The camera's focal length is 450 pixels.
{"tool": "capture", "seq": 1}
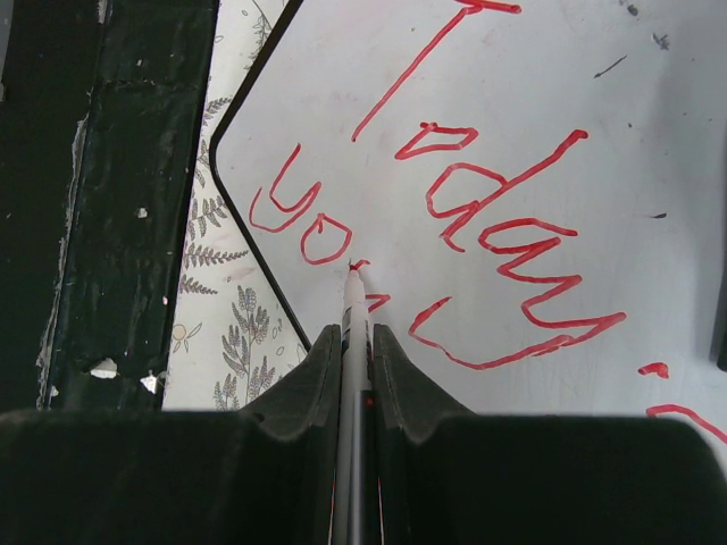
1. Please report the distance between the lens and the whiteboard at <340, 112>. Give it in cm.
17.6 centimeters
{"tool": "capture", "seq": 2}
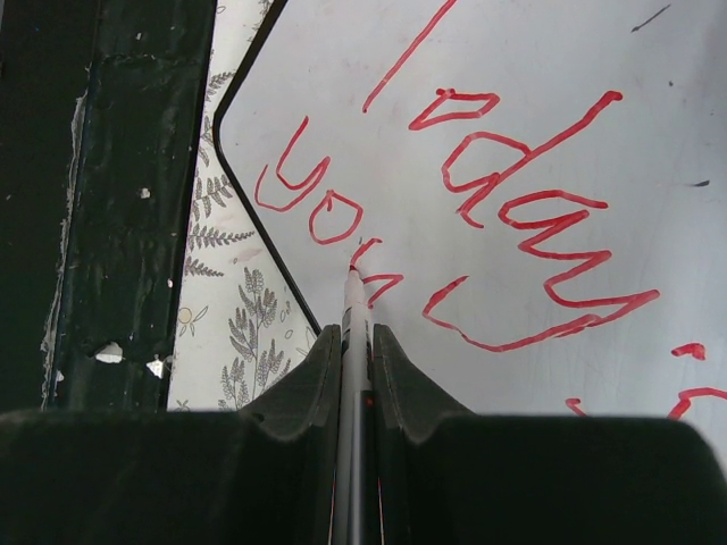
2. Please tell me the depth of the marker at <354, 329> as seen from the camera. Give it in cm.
14.6 centimeters
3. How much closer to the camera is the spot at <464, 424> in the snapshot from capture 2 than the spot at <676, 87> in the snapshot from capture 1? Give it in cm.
6.7 centimeters
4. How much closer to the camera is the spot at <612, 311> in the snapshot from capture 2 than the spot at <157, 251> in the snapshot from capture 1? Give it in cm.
12.8 centimeters
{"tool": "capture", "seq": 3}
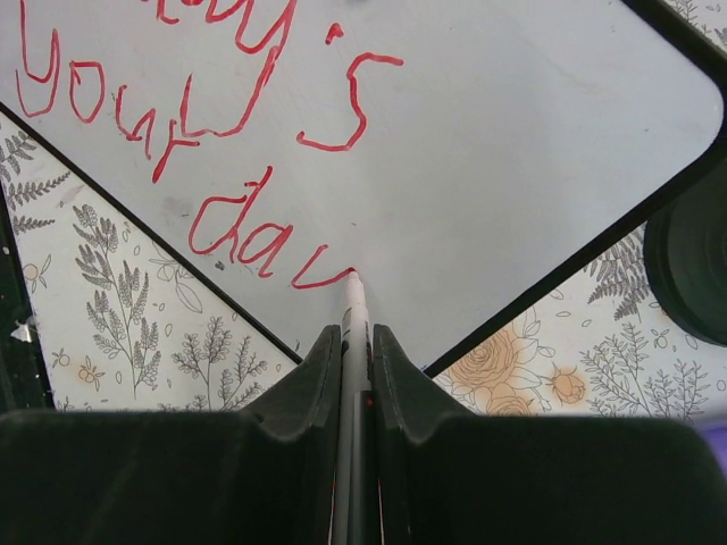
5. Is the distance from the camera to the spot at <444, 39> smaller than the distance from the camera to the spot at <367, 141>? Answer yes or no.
yes
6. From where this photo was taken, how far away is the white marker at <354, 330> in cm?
14.7 centimeters
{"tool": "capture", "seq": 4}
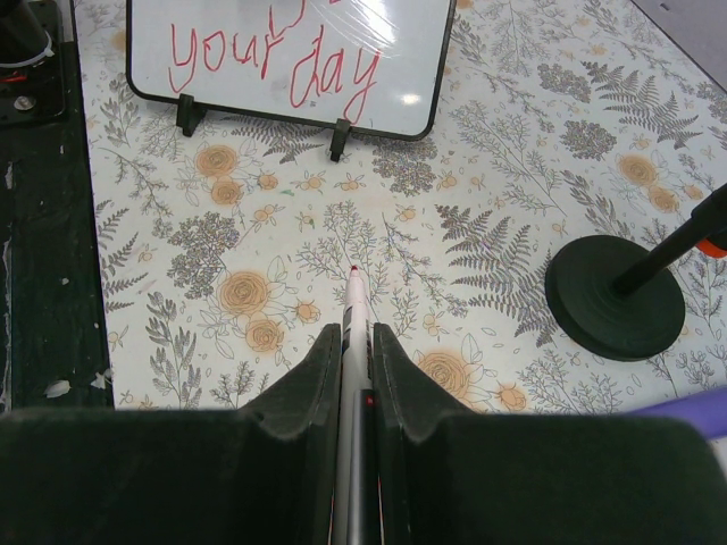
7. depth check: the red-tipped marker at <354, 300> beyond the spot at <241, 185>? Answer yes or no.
no
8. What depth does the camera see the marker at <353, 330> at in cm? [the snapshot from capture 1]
14.6 centimeters
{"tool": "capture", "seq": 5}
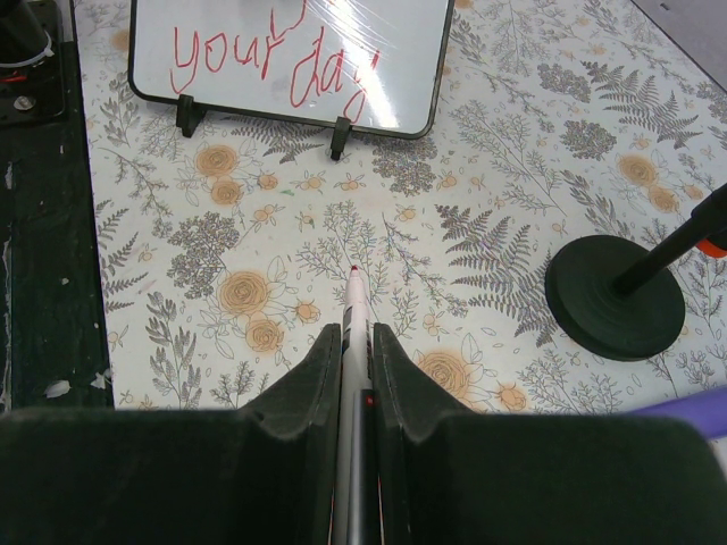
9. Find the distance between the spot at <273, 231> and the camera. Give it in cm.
39.5 centimeters
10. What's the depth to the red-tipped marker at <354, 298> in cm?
17.0 centimeters
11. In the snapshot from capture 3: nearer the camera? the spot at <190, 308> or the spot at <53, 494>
the spot at <53, 494>
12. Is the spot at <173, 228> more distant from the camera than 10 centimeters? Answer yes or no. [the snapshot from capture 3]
yes
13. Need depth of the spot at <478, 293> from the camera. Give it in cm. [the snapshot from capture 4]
37.8 centimeters
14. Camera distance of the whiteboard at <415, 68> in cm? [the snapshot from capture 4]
41.4 centimeters
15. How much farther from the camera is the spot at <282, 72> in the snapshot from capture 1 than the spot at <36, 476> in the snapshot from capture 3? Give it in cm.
16.0 centimeters
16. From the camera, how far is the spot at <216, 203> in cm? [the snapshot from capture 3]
20.6 centimeters
